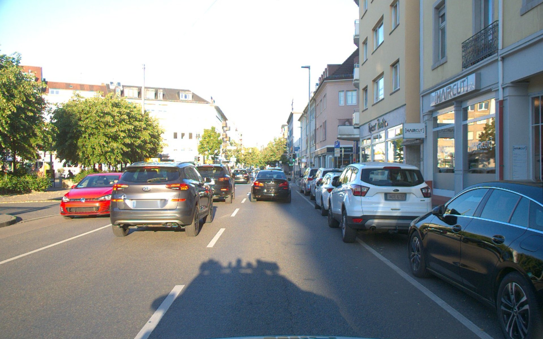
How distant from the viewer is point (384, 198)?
8.91 m

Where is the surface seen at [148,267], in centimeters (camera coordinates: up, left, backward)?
(-149, 199, -712)

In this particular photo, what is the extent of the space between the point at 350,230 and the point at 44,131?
2372 cm

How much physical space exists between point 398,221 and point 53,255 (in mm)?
6503

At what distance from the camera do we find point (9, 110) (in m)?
23.6

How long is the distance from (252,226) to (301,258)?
4676 mm

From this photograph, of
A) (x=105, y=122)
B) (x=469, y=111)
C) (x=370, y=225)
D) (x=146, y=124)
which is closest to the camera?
(x=370, y=225)

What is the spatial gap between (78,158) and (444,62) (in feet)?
87.2

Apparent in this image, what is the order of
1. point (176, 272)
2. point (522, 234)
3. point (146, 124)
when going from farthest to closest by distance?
point (146, 124) > point (176, 272) > point (522, 234)

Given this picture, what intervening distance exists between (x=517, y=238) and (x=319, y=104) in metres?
56.6

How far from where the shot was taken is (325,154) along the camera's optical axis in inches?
2164

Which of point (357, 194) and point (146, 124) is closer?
point (357, 194)

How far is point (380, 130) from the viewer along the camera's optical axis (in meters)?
27.2

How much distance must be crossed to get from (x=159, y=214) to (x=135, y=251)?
3.99ft

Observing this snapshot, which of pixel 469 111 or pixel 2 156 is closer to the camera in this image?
pixel 469 111

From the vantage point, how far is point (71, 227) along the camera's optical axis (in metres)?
12.5

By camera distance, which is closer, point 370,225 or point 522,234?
point 522,234

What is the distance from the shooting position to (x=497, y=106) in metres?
13.3

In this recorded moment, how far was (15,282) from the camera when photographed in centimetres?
627

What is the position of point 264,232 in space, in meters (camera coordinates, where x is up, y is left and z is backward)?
(-1.54, 0.28, -11.17)

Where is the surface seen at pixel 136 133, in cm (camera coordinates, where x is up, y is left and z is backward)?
(271, 1199, -3918)

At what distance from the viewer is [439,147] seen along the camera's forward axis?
18.7 metres

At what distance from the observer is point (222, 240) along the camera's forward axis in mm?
9845
